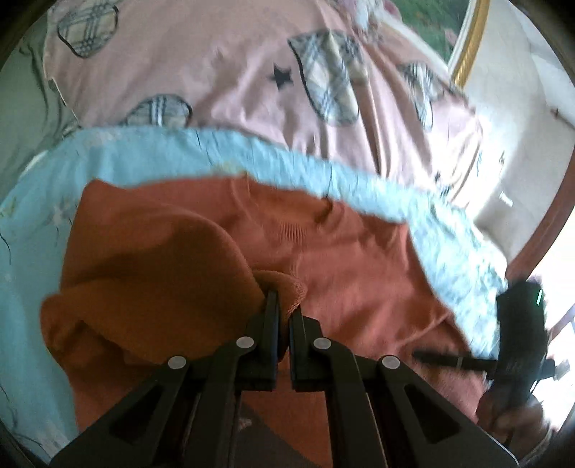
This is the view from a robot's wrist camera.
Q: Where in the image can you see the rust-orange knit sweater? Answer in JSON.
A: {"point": [341, 259]}
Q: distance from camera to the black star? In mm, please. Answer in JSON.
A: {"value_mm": 310}
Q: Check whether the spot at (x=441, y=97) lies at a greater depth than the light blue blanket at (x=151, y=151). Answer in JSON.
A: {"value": true}
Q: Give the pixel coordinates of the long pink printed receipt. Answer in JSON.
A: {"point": null}
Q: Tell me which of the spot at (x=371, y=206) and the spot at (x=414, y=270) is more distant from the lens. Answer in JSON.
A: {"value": "spot at (x=371, y=206)"}
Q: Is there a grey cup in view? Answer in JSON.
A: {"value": false}
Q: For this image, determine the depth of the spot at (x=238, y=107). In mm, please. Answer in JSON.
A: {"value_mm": 344}
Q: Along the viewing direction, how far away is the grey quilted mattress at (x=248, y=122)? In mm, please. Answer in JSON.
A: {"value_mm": null}
